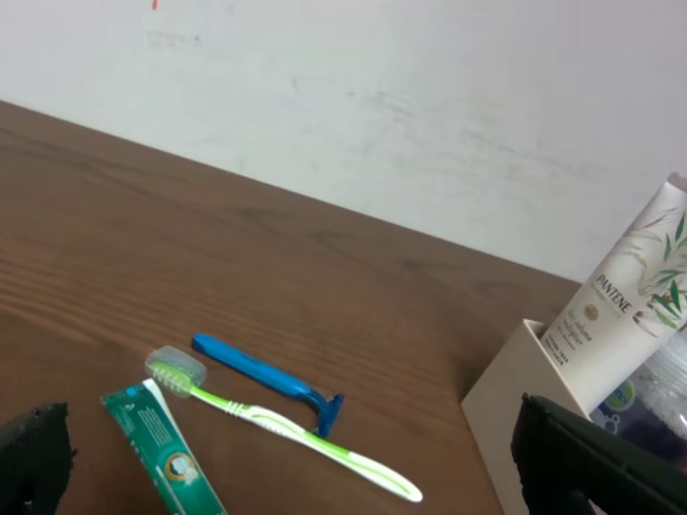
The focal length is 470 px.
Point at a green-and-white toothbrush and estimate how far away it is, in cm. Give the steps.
Location: (167, 373)
Edges: (147, 367), (421, 493)
Span in pixels = √((421 − 147)² + (493 − 367)²) = 302 px
Real span ≈ 18.6 cm
Depth = focal length × real span ÷ span in pixels = 470 × 18.6 ÷ 302 = 28.9 cm
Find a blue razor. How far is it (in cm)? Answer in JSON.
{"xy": [211, 346], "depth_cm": 32.9}
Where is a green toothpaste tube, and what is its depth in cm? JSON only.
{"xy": [138, 408], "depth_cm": 27.0}
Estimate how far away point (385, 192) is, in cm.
61.1
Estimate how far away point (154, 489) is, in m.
0.243
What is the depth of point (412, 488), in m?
0.282
